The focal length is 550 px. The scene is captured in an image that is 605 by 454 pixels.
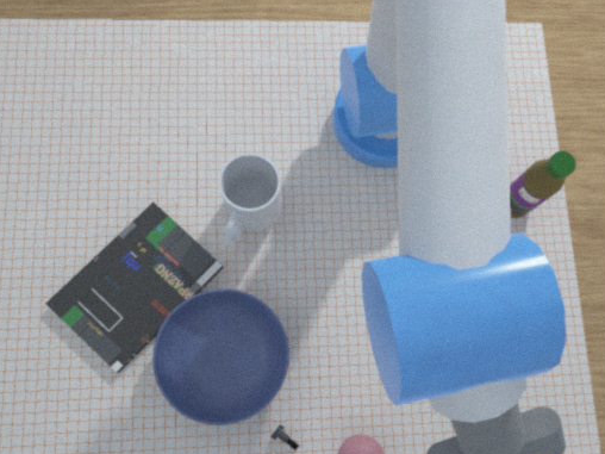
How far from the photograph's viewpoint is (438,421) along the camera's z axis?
673 mm

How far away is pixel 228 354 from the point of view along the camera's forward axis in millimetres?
688

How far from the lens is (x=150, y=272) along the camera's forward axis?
0.71 meters

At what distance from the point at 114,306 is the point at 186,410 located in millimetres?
159

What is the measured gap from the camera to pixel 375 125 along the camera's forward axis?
668 millimetres

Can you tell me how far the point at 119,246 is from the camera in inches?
28.17

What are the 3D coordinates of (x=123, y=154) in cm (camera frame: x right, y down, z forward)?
(-23.8, -9.6, 76.3)

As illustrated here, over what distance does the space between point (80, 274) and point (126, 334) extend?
9.6cm

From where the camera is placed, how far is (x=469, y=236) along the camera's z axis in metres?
0.37

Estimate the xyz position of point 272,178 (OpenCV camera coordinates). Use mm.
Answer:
(-38, -62, 718)

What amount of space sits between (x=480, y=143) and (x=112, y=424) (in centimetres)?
54.4

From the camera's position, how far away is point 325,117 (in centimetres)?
78.6

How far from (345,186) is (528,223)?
0.26 m

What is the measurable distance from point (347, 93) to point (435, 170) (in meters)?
0.35

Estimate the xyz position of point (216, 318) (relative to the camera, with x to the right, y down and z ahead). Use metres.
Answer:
(-0.109, 0.116, 0.697)

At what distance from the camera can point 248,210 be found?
0.66 m

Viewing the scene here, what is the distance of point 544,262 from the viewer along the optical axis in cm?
36.2
